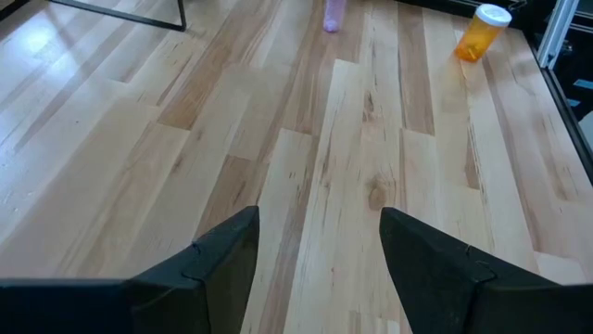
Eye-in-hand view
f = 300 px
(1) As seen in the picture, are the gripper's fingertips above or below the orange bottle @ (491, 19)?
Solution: Below
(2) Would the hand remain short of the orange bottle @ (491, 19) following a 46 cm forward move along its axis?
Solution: Nope
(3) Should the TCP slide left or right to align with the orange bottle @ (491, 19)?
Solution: Right
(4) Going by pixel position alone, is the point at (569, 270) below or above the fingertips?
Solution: Below
